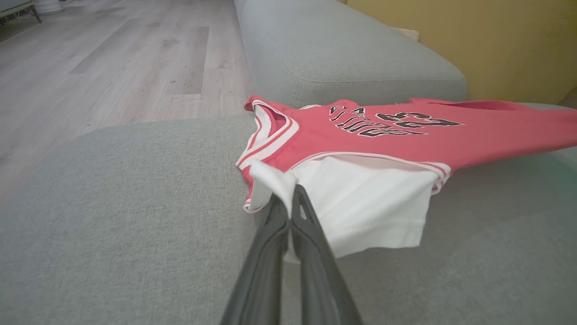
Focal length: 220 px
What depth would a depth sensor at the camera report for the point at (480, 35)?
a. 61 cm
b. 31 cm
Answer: a
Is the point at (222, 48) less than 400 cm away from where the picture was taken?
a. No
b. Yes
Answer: b
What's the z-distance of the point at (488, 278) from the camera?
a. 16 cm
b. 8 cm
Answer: a
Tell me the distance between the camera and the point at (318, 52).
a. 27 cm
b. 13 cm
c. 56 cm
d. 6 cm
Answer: c
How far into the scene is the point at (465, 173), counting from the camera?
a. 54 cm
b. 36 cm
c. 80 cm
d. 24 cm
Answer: d
